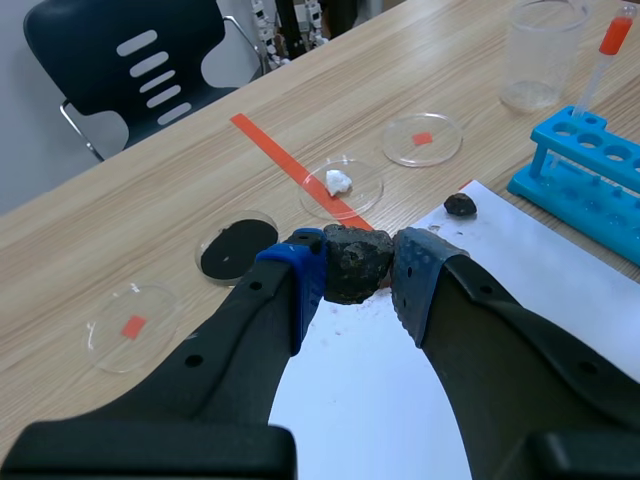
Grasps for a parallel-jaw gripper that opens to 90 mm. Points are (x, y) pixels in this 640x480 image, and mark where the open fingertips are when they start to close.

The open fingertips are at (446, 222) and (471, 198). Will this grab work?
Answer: Yes

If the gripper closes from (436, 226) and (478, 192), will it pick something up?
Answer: Yes

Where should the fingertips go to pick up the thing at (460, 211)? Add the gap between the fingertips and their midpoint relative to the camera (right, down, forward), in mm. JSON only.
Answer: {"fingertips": [[424, 221], [493, 199]], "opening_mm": 70, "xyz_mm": [129, -35, 374]}

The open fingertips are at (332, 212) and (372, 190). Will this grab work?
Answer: No

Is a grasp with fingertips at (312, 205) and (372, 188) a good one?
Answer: No

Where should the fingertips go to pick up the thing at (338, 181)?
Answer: [[317, 189], [360, 180]]

